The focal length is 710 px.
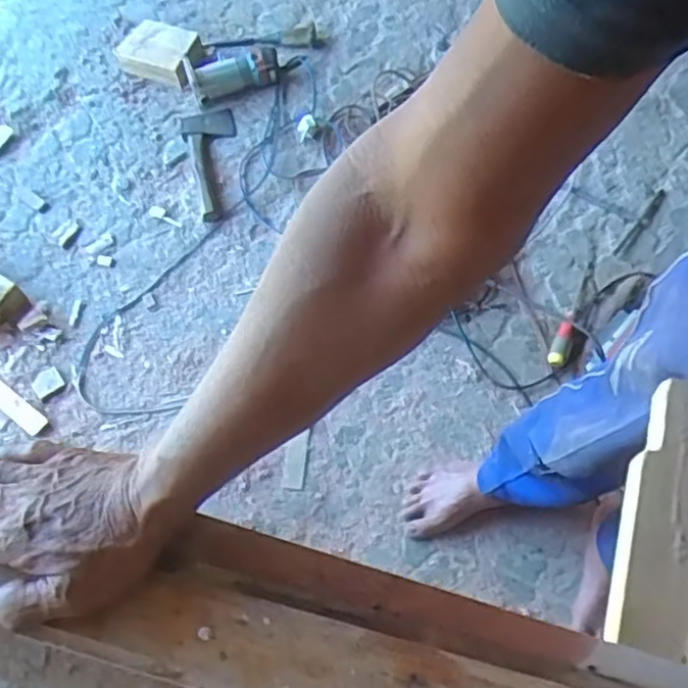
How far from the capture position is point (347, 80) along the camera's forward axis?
1.598 metres

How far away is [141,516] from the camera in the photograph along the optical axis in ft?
1.317

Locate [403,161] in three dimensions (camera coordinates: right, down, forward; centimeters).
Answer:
(2.5, -7.6, 29.4)

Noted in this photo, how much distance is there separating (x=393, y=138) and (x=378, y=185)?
0.021m

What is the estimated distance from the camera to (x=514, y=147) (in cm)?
26.2

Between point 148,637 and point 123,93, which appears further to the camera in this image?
point 123,93

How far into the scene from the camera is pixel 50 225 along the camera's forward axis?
144.7 cm

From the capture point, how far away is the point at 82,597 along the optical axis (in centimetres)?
40.3

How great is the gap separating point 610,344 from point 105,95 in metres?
1.187

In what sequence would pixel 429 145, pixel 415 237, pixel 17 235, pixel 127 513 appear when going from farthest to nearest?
pixel 17 235 > pixel 127 513 > pixel 415 237 > pixel 429 145

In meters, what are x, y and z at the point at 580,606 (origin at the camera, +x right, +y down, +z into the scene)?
(0.362, 0.403, 1.087)

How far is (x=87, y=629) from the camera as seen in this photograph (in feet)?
1.346

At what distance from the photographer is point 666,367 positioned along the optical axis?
551 mm

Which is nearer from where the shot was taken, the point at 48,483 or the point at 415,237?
the point at 415,237

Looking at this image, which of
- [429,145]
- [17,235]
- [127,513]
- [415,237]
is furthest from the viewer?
[17,235]

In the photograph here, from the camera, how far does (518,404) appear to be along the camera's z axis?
1255 millimetres

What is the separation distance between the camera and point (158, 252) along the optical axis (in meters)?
1.426

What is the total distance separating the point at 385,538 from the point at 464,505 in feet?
0.471

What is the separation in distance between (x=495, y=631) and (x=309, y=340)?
0.221 meters

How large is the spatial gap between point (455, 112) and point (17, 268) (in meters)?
1.334

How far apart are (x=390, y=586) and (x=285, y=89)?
1359 millimetres

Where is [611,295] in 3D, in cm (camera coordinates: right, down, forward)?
(50.4, -9.1, 133.4)

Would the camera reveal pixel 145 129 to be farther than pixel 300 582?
Yes
